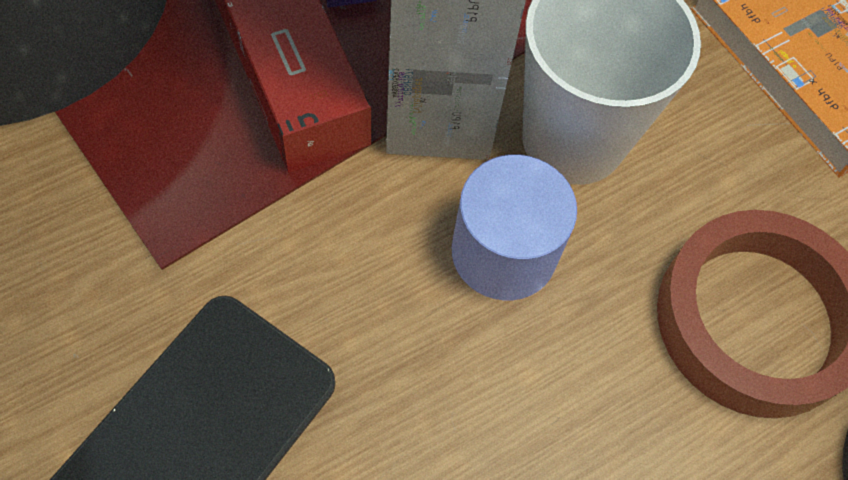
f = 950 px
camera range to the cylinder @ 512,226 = 43.6 cm
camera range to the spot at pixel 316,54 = 48.5 cm
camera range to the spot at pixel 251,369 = 44.6 cm
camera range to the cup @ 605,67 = 50.3 cm
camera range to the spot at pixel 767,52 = 52.6 cm
